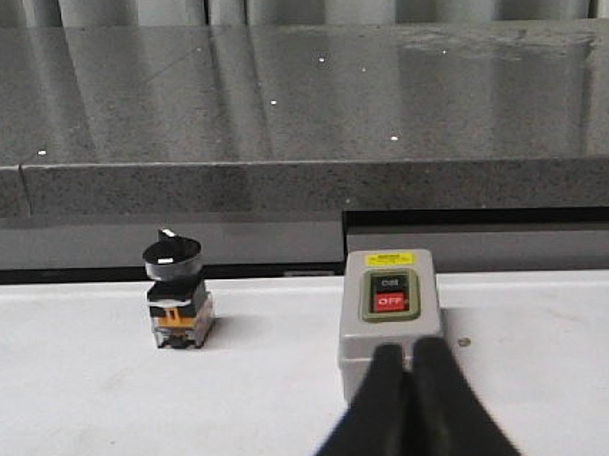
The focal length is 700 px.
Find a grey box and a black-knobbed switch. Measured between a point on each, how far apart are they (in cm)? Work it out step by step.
Grey box: at (392, 321), depth ≈ 39.0 cm
Black-knobbed switch: at (176, 291), depth ≈ 43.4 cm
Difference in the image plane ≈ 13.5 cm
Depth difference = 43.4 - 39.0 = 4.4 cm
Total distance = √(difference in the image plane² + depth difference²) = √(13.5² + 4.4²) = 14.2 cm
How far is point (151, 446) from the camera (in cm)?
37.3
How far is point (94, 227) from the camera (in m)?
0.520
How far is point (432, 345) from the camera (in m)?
0.112
